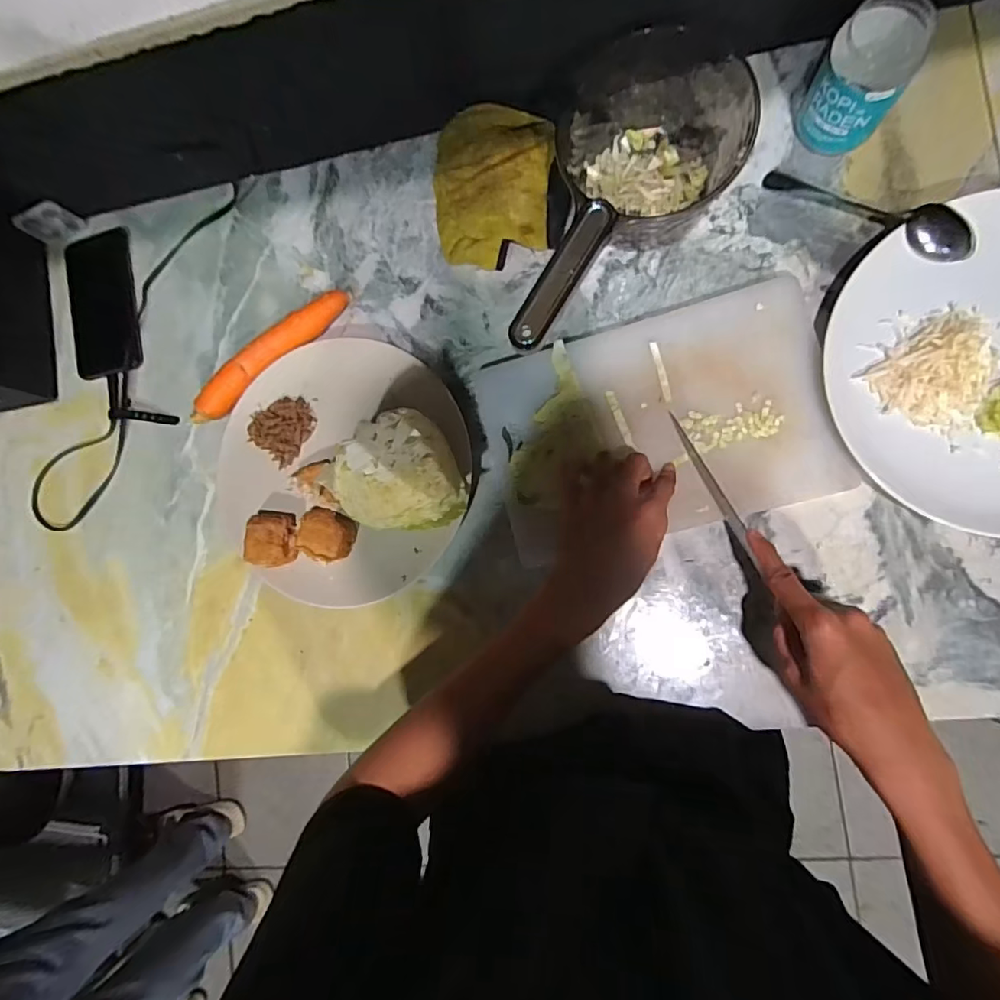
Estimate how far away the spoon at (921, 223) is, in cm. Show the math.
Edges: (773, 170), (969, 255)
Actual size parallel to the image plane: about 17.8 cm
Apparent size = sqrt((969 - 773)^2 + (255 - 170)^2) = 214 px
Focal length: about 530 px
Depth = focal length * actual size / apparent size = 530 * 17.8 / 214 = 44.1 cm
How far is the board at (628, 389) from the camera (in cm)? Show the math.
Edges: (501, 479), (819, 381)
Actual size parallel to the image plane: about 29.6 cm
Apparent size = sqrt((819 - 501)^2 + (479 - 381)^2) = 333 px
Depth = focal length * actual size / apparent size = 530 * 29.6 / 333 = 47.1 cm
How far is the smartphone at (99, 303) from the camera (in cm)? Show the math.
Edges: (94, 234), (110, 375)
Actual size parallel to the image plane: about 15.2 cm
Apparent size = sqrt((110 - 94)^2 + (375 - 234)^2) = 142 px
Depth = focal length * actual size / apparent size = 530 * 15.2 / 142 = 56.7 cm
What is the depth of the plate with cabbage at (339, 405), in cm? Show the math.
Edges: (344, 336), (344, 608)
Actual size parallel to the image plane: about 24.8 cm
Apparent size = 608 - 336 = 272 px
Depth = focal length * actual size / apparent size = 530 * 24.8 / 272 = 48.3 cm
